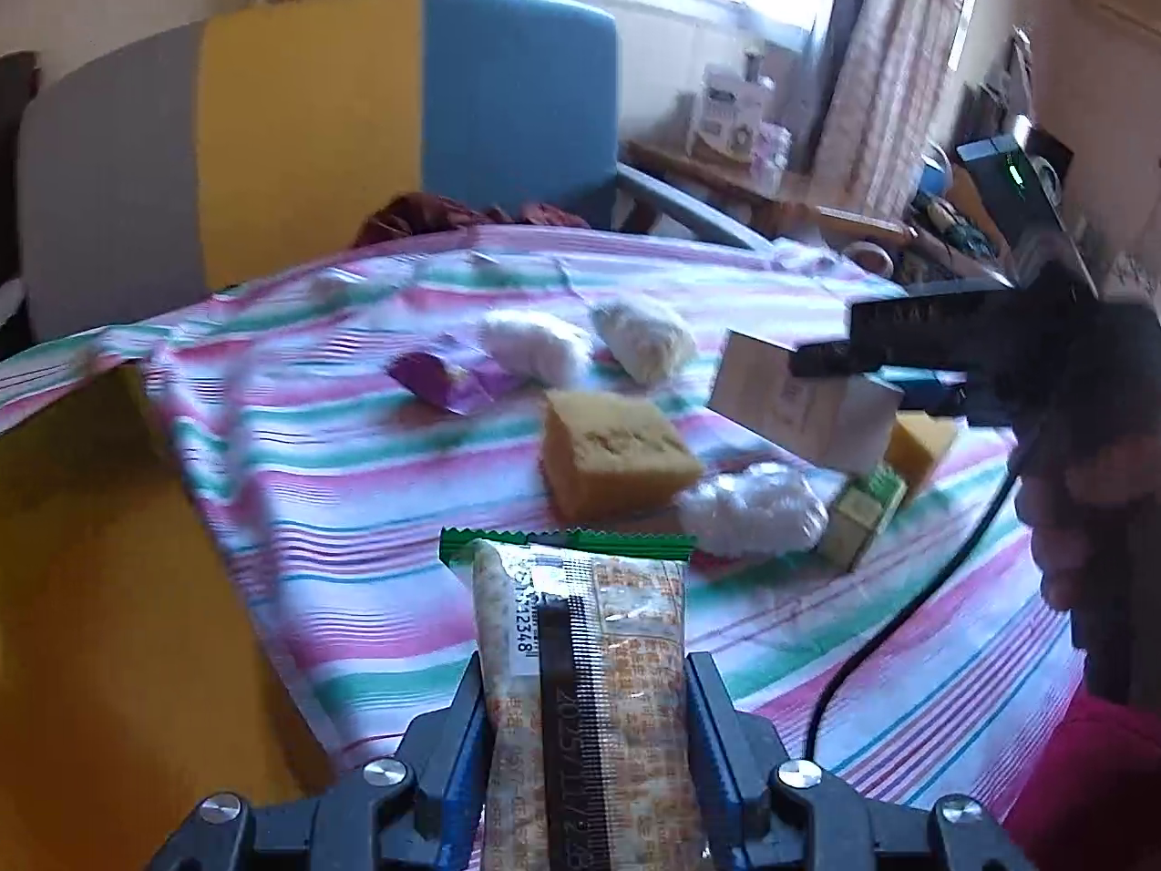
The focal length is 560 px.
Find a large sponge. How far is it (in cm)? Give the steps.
Pixel: (614, 459)
Opposite edges: (541, 456), (694, 456)
Apparent size = 694 - 541 = 153 px
Actual size ≈ 7.6 cm
Depth = focal length · actual size / apparent size = 560 · 7.6 / 153 = 27.8 cm
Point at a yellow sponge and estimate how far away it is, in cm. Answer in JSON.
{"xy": [919, 443], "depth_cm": 28.4}
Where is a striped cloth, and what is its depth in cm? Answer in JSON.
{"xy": [326, 484], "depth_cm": 25.3}
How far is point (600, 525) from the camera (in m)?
0.27
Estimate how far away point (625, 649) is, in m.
0.11
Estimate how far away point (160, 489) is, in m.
0.23
